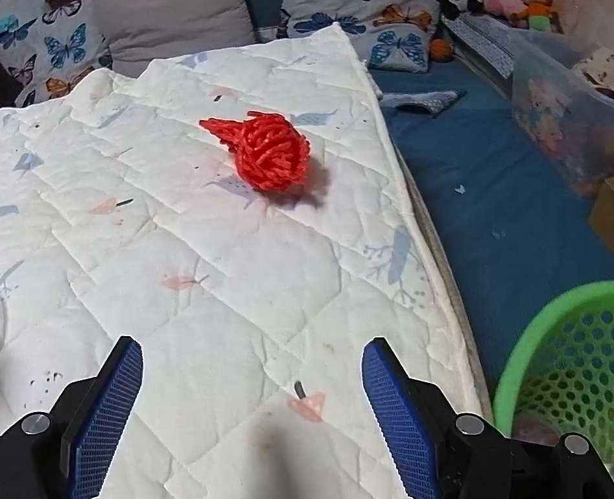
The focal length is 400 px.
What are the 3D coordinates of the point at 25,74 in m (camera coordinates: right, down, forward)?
(-1.185, -0.761, 1.284)

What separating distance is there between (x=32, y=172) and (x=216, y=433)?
14.02 inches

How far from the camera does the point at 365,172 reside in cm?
30.1

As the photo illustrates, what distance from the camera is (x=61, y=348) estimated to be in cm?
20.2

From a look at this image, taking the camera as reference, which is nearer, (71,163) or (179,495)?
(179,495)

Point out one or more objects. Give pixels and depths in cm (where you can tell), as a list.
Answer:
- red mesh net [268,150]
- blue bed [495,185]: 76.6 cm

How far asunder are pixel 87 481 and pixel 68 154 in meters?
0.40

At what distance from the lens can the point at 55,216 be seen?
0.29m

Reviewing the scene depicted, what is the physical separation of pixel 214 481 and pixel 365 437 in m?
0.07

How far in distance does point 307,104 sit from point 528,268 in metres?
0.48

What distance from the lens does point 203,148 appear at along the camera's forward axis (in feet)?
1.14

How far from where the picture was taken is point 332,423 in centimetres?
17.3

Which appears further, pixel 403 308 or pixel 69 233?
pixel 69 233

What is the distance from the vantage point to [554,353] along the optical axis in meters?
0.28

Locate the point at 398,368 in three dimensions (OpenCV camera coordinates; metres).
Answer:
(0.026, 0.032, 0.105)

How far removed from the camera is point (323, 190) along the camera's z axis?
28.8 centimetres

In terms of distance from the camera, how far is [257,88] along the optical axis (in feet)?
1.39

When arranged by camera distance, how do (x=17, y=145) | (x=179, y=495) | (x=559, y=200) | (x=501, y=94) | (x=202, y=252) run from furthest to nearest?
1. (x=501, y=94)
2. (x=559, y=200)
3. (x=17, y=145)
4. (x=202, y=252)
5. (x=179, y=495)
